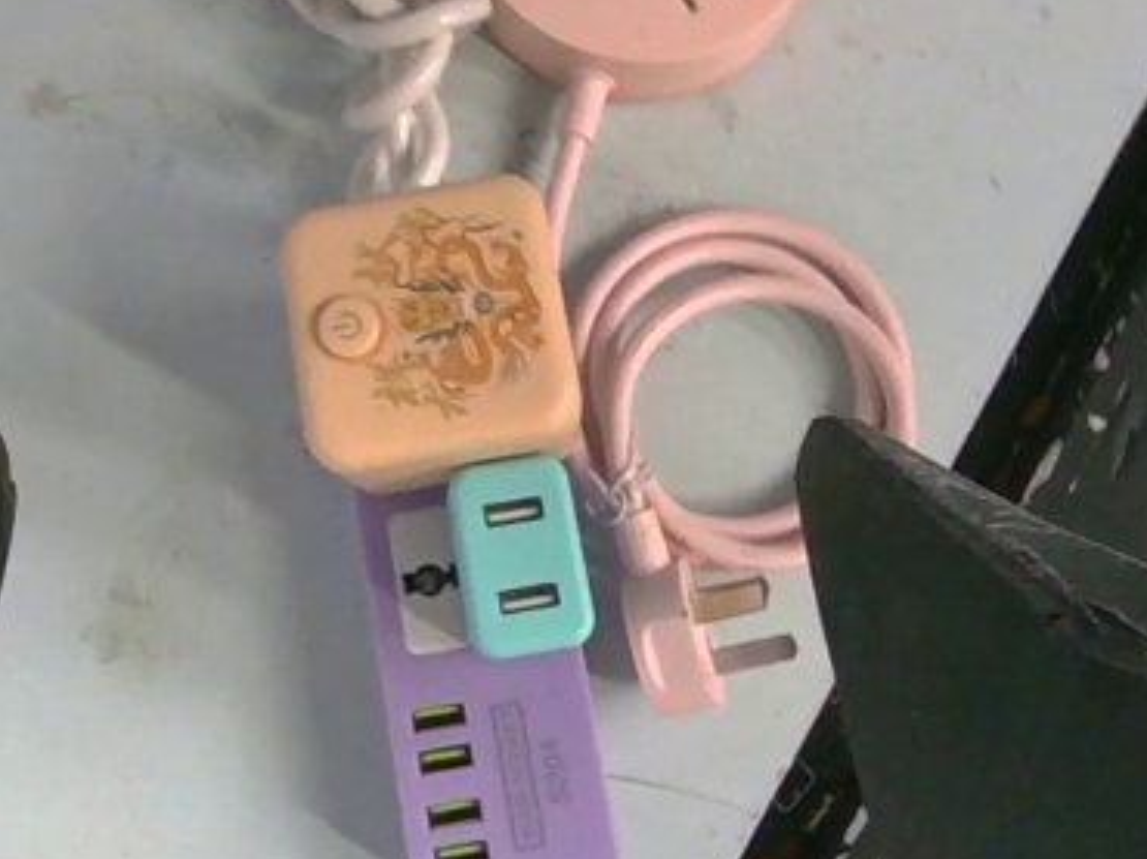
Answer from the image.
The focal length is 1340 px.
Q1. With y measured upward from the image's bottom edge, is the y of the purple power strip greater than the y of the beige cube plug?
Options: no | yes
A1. no

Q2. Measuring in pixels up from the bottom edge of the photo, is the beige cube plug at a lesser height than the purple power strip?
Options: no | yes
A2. no

